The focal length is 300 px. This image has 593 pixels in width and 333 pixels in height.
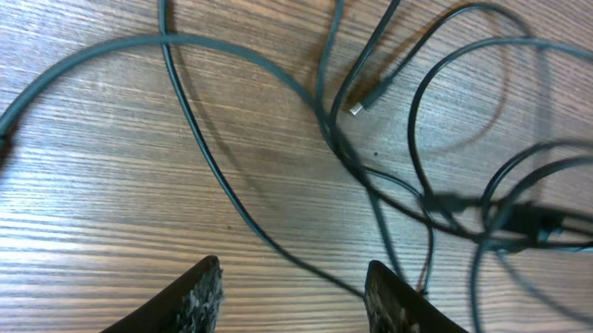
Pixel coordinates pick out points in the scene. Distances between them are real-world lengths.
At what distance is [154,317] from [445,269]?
261 mm

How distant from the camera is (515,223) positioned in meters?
0.258

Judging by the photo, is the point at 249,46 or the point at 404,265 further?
the point at 404,265

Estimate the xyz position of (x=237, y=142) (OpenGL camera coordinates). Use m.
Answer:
(-0.032, 0.013, -0.159)

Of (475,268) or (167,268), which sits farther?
(475,268)

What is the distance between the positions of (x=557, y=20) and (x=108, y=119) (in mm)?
260

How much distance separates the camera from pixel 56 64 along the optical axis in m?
0.123

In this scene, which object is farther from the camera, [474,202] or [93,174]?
[474,202]

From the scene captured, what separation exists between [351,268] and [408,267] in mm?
53

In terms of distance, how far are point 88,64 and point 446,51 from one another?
0.180 metres

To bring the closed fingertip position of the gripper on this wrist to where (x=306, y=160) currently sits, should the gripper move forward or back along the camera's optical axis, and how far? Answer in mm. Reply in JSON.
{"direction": "forward", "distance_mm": 80}

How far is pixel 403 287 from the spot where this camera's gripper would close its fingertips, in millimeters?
35

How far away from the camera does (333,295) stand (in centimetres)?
23.2

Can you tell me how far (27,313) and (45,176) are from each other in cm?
8.9

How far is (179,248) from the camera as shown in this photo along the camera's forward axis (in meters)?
0.176

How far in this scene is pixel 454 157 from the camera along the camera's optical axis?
20.6 cm

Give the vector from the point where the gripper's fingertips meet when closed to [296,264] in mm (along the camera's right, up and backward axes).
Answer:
(1, -33, -112)

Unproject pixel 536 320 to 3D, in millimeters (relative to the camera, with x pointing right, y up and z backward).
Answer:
(284, -182, -353)

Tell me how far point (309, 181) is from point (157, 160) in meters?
0.085

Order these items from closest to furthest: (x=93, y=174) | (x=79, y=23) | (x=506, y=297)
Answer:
(x=79, y=23)
(x=93, y=174)
(x=506, y=297)

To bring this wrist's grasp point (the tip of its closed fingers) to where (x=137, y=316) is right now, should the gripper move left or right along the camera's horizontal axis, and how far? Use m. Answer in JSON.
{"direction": "left", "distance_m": 0.030}

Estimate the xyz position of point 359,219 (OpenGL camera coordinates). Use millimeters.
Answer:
(43, -36, -206)

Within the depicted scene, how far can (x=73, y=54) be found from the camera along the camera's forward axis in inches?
4.85

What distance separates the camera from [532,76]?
0.641ft

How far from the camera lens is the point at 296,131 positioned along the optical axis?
0.166 metres

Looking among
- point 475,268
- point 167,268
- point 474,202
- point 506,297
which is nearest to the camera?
point 167,268

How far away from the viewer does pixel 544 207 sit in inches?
10.24
